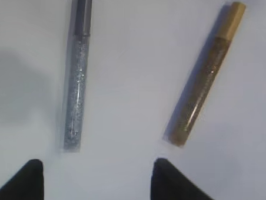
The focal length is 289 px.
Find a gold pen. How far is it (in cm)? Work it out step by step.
Position in the image: (206, 74)
Endpoints: (174, 144), (240, 2)
Size in the image = √((240 - 174)² + (144 - 2)²) = 157 px
Physical size ≈ 12.6 cm
Distance = focal length × physical size / size in the image = 289 × 12.6 / 157 = 23.2 cm
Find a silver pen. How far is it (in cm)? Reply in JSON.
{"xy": [78, 71], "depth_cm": 23.3}
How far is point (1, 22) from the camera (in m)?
0.230
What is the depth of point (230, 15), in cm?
23.7
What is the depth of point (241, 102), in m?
0.256
